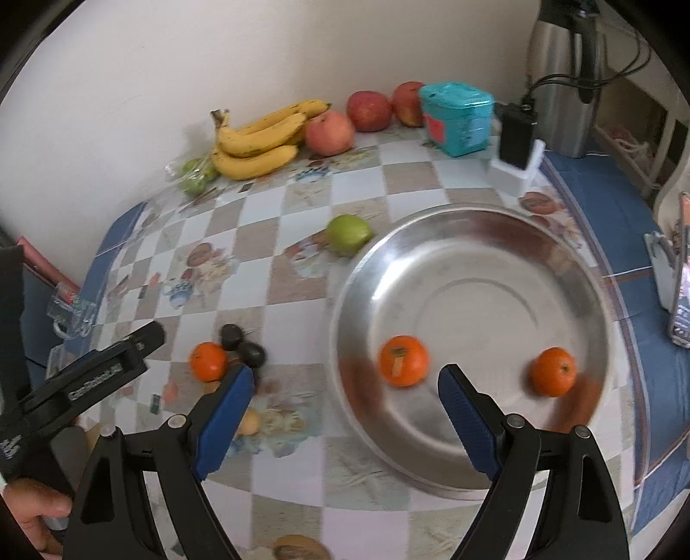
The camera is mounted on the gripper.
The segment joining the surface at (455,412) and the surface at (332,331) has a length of 11.4 cm.
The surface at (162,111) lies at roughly 35.8 cm from the camera.
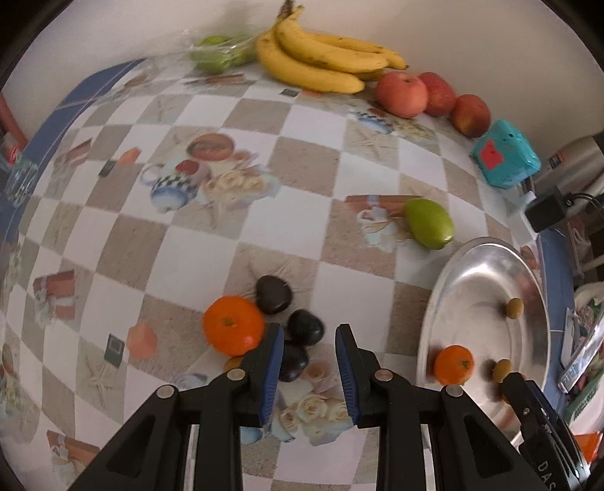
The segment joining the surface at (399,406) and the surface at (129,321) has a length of 19.2 cm.
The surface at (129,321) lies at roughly 14.6 cm from the camera.
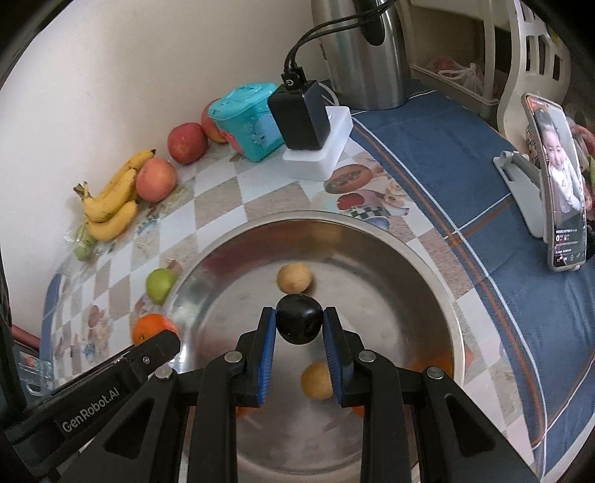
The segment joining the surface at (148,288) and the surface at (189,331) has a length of 6.5 cm.
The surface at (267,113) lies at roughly 22.8 cm from the camera.
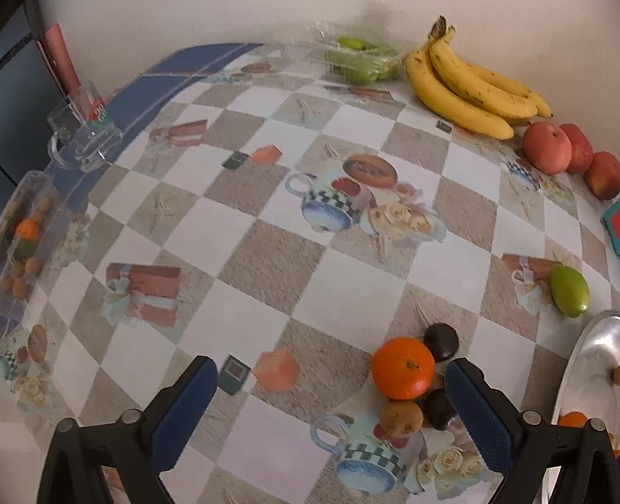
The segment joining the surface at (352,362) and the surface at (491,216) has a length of 18.8 cm.
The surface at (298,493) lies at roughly 12.8 cm from the camera.
